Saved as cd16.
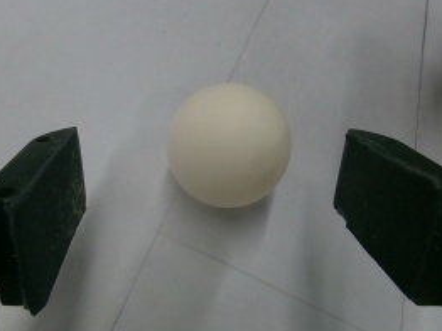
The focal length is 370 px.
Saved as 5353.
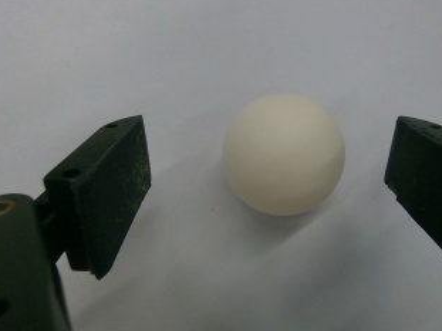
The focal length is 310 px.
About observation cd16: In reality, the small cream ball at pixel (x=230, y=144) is 1.5 inches wide.
